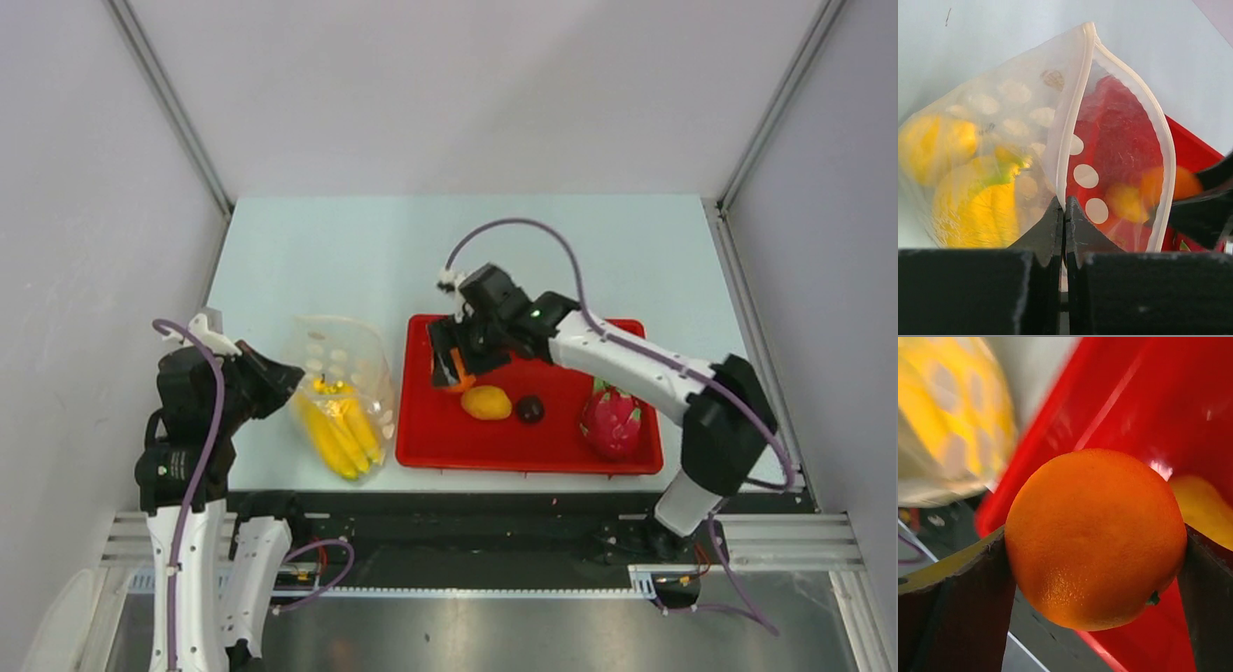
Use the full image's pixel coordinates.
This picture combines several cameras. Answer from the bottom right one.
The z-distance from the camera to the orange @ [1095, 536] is 0.103 metres.
